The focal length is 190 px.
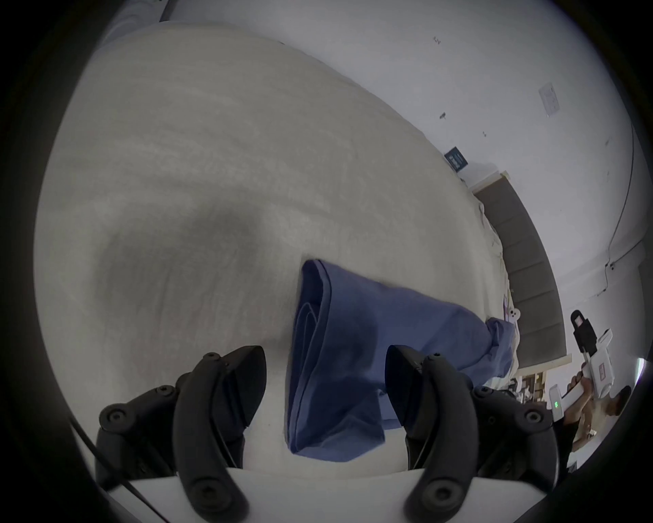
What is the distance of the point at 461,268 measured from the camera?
0.346m

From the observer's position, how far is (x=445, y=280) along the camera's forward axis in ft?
0.907

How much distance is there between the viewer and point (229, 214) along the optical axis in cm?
12.2

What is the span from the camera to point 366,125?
32.2 cm

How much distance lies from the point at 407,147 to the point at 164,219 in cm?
54.2

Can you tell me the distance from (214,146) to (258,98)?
0.398ft

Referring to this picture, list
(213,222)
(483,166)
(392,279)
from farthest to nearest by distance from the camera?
(483,166), (392,279), (213,222)

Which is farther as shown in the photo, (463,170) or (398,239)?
(463,170)

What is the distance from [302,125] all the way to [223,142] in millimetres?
113

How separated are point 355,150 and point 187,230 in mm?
243

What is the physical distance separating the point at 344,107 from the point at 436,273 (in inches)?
13.96

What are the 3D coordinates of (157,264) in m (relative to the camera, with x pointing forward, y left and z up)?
(0.086, 0.101, -0.001)

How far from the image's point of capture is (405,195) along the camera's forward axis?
0.944ft

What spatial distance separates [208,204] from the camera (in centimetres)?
11.5

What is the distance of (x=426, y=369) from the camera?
70 mm

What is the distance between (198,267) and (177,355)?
0.177ft

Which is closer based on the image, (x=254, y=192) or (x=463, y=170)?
(x=254, y=192)

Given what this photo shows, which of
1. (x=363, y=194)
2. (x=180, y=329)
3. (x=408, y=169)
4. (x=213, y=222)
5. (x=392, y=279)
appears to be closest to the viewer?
(x=180, y=329)

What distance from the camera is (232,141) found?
0.141m

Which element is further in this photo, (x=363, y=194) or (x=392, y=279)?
(x=363, y=194)

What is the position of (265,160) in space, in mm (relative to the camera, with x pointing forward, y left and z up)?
(154, 56, 93)

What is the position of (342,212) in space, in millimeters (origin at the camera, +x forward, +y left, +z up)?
(185, -15, 49)

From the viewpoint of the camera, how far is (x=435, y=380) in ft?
0.201
